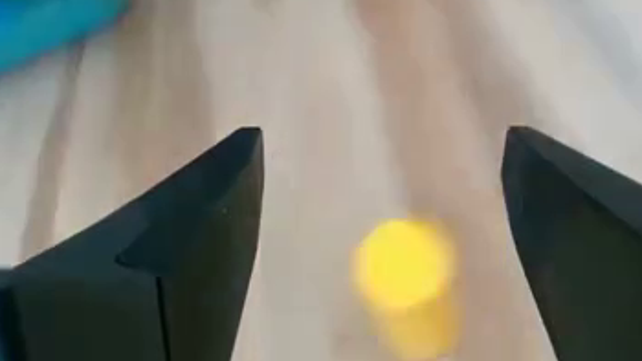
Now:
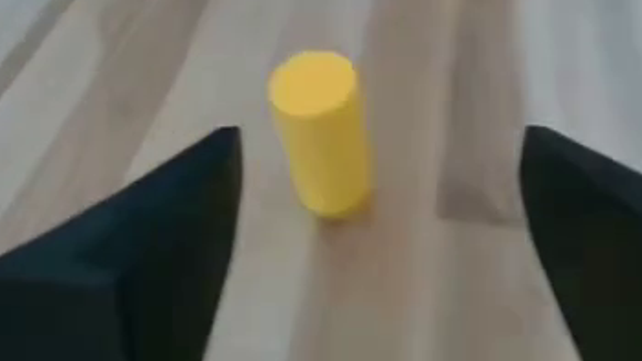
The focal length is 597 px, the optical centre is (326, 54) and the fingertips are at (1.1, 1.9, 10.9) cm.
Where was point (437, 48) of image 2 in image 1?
[443, 72]
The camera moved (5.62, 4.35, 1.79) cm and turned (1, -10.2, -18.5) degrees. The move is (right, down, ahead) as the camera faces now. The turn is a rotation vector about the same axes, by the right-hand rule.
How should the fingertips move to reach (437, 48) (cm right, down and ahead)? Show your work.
Same point in image 1: (443, 72)
Lens distortion: small
Corrected for the turn = (443, 72) rotated by (-1, 10.2, 18.5) degrees = (542, 139)
Disparity in x = 542 - 437 = 105 px
Pixels from centre = 542 - 326 = 216 px
Depth = (focal length * move right - pixels from centre * move ahead) / disparity = (597 * 5.62 - 216 * 1.79) / 105 = (3355.14 - 386.64) / 105 = 2968.5 / 105 = 28.3 cm
Right of the camera = (x - centre x) * depth / focal length = (437 - 326) * 28.3 / 597 = 5.3 cm
Down from the camera = (y - centre y) * depth / focal length = (48 - 54) * 28.3 / 597 = -0.3 cm
Offset = (right, down, depth) - fingertips = (5.3, -0.3, 28.3) - (1.1, 1.9, 10.9) = (4.2, -2.2, 17.4) cm
Between the fingers? no
